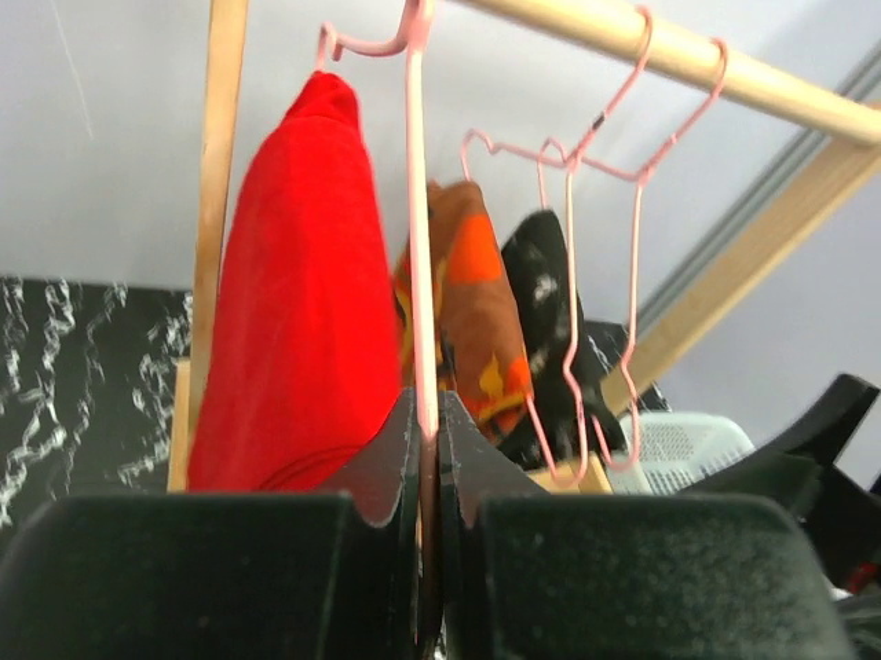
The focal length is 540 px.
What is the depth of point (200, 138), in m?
0.612
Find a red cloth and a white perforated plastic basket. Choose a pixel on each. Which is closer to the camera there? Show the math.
Red cloth: at (304, 378), depth ≈ 20.4 cm
White perforated plastic basket: at (686, 446), depth ≈ 89.3 cm
Comparison: 20.4 < 89.3
Closer: red cloth
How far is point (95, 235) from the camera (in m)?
0.681
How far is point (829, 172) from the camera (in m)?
0.488
